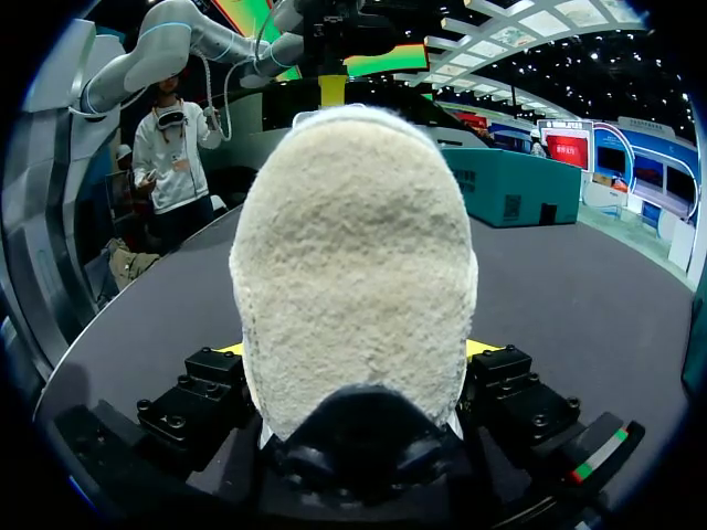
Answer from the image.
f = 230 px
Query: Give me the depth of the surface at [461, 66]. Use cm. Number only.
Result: 468.3
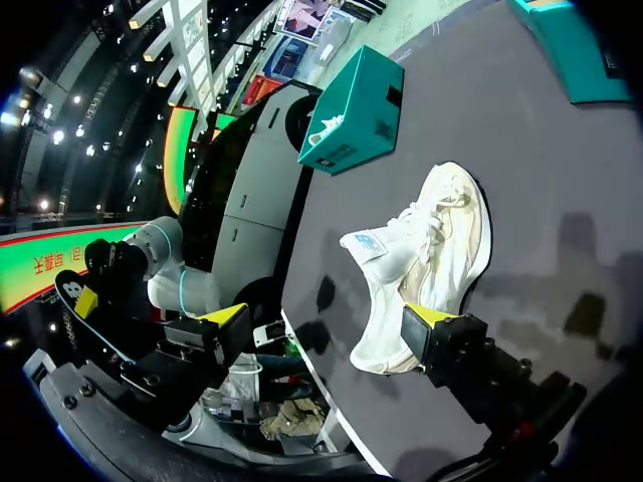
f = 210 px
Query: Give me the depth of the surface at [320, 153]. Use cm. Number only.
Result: 58.8
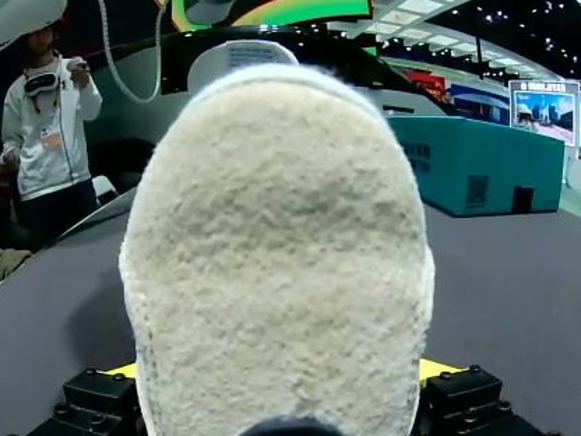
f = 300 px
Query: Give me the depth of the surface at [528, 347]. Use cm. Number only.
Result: 12.7
